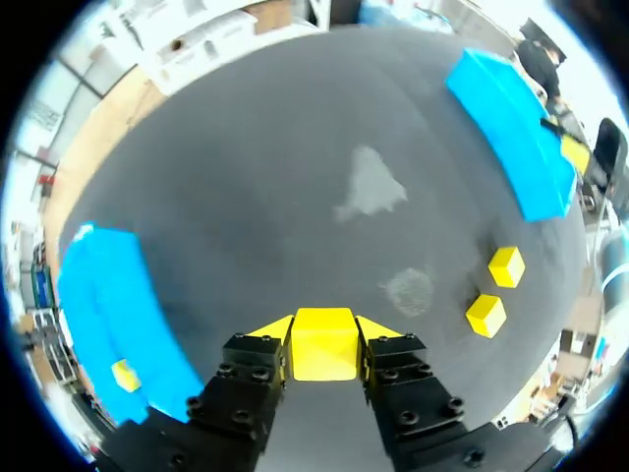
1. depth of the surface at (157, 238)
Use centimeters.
15.8 centimeters
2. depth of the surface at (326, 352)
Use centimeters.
9.5 centimeters
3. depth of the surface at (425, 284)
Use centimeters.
17.0 centimeters
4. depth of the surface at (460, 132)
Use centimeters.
18.6 centimeters
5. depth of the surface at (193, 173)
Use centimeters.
16.5 centimeters
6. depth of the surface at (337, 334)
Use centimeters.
9.6 centimeters
